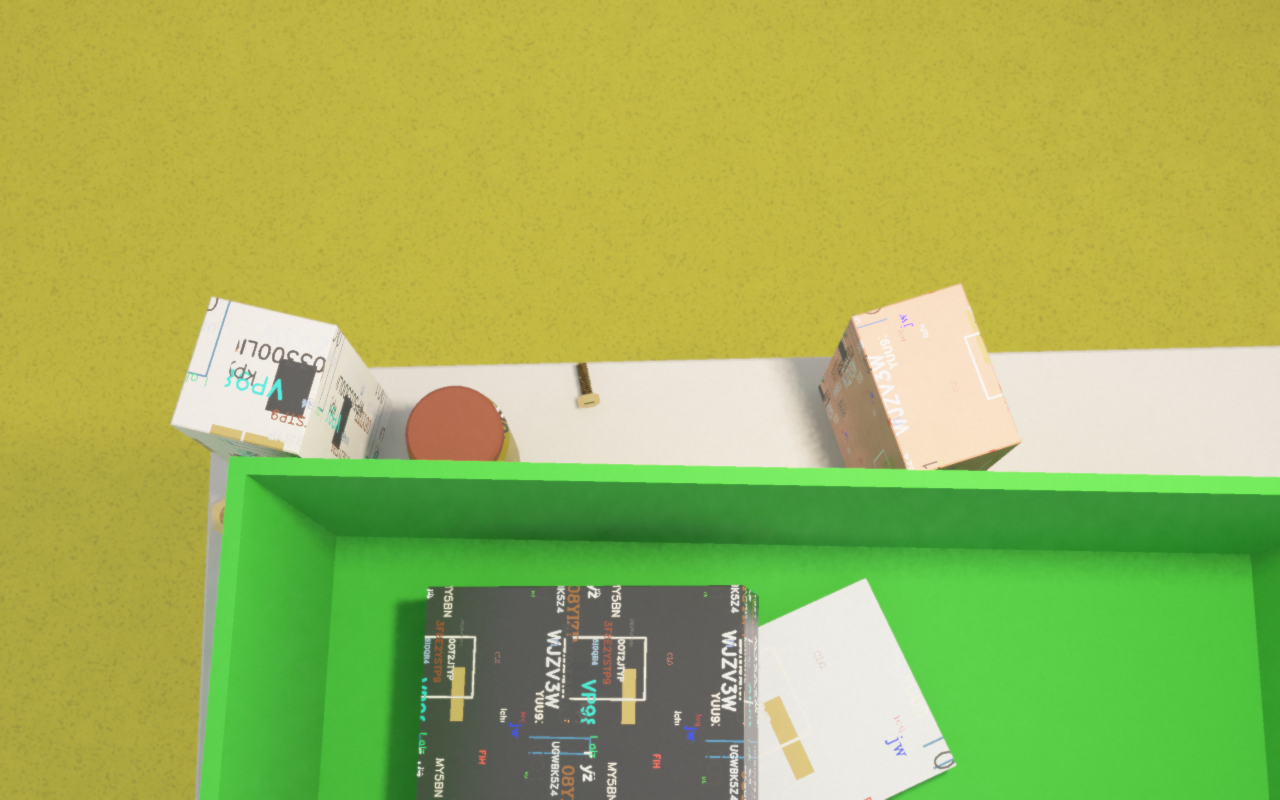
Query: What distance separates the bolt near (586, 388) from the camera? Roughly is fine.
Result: 37 inches
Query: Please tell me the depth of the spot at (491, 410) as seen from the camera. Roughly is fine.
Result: 33 inches
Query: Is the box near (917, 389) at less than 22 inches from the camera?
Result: no
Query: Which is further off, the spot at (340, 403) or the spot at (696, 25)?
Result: the spot at (696, 25)
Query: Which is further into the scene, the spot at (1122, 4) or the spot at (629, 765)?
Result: the spot at (1122, 4)
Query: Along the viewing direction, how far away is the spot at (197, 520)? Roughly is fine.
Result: 75 inches
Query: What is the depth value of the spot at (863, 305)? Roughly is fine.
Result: 77 inches
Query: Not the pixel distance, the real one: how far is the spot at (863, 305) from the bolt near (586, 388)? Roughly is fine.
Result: 42 inches
